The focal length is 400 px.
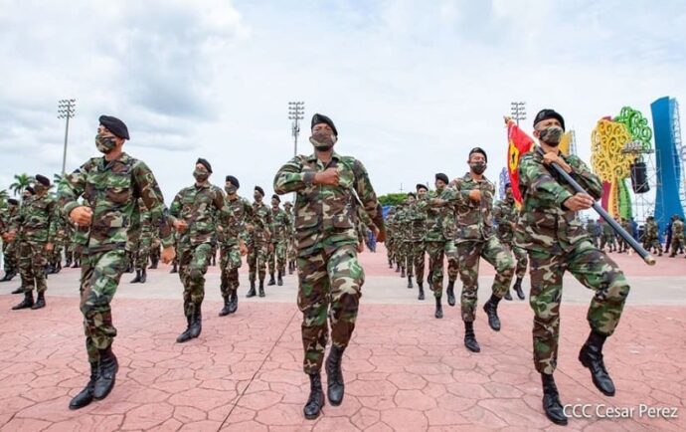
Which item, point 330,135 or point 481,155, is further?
point 481,155

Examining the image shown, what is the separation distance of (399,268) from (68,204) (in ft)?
38.6

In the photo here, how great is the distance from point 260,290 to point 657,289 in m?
9.23

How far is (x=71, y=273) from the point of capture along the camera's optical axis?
12.6 metres

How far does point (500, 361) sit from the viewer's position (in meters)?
4.14

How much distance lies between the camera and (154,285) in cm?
1002

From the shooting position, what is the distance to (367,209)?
11.9ft

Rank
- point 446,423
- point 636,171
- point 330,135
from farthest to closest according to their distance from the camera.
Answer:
point 636,171, point 330,135, point 446,423

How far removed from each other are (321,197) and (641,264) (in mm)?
18115

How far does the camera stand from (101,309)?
10.7ft

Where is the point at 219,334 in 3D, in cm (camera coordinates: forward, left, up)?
(523, 160, -154)

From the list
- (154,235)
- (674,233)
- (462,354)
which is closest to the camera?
(462,354)

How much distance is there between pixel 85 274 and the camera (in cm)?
347

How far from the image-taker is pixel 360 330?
5.41 metres

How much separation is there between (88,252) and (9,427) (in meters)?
1.32

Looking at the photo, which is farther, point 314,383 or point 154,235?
point 154,235

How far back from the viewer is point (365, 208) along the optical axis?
3645mm

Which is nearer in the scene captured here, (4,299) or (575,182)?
(575,182)

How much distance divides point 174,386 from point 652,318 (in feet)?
22.7

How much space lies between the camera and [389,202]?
60.3m

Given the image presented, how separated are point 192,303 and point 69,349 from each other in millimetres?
1363

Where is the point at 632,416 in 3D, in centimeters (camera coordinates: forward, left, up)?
(296, -212, -146)

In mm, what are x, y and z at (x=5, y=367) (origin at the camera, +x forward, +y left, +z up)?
(3941, 3290, -1478)
